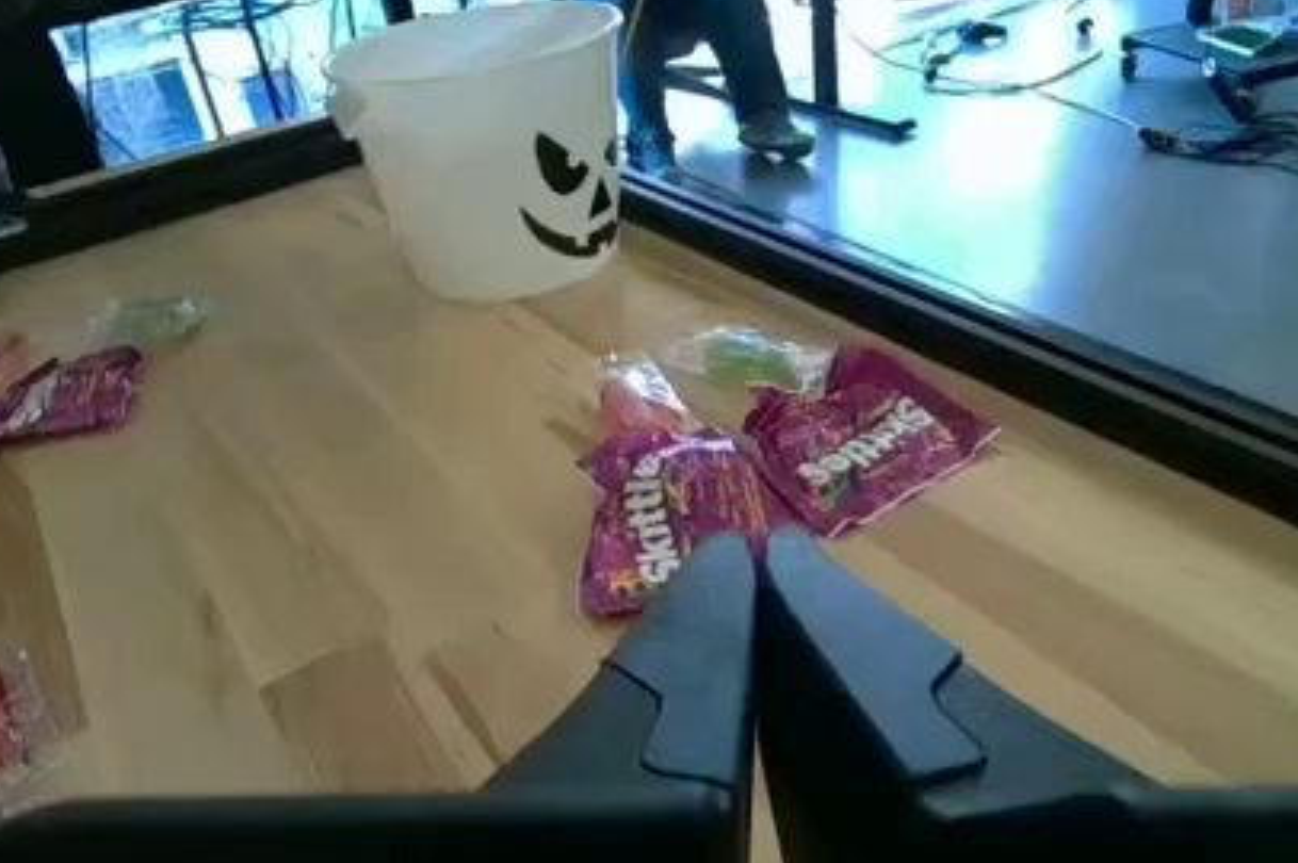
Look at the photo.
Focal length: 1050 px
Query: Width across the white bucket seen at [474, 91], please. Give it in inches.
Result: about 4.5 in
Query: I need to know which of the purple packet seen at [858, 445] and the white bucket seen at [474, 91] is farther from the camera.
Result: the white bucket
